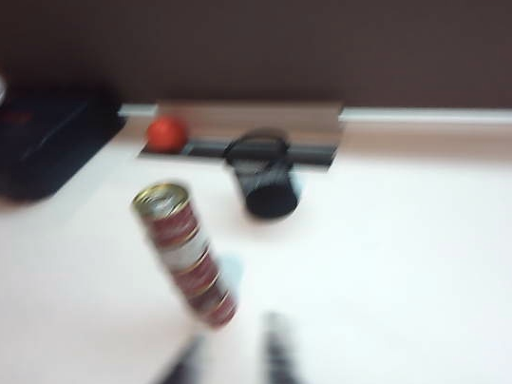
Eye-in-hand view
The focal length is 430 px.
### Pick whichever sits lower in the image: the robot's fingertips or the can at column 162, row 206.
the robot's fingertips

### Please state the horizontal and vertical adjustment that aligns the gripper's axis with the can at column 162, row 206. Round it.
10 cm to the left and 15 cm down

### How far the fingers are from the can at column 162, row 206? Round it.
31 cm

